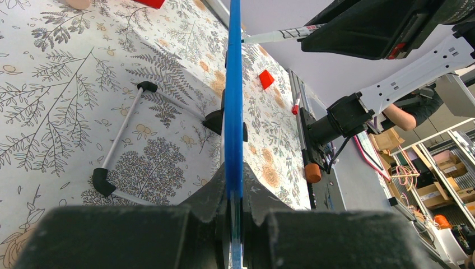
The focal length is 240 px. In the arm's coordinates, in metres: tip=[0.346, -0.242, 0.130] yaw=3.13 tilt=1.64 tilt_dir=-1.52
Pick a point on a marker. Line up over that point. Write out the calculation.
Marker: at (299, 33)
Going straight down, the gripper lands at: (147, 230)
Offset right in the picture ≈ 0.027 m
Offset up in the picture ≈ 0.142 m
Picture right, in the arm's axes = (cos(yaw), sin(yaw)) = (cos(3.13), sin(3.13)) = (-1.000, 0.012)
Picture up, in the arm's axes = (-sin(yaw), cos(yaw)) = (-0.012, -1.000)
Move = offset right × picture right + offset up × picture up = 0.027 × (-1.000, 0.012) + 0.142 × (-0.012, -1.000) = (-0.029, -0.142) m
Target = tip + move = (0.346, -0.242) + (-0.029, -0.142) = (0.317, -0.384) m
Distance to move = √((-0.029)² + (-0.142)²) = 0.145 m
Lined up already (within 0.02 m)? 0.145 ≥ 0.02, so no
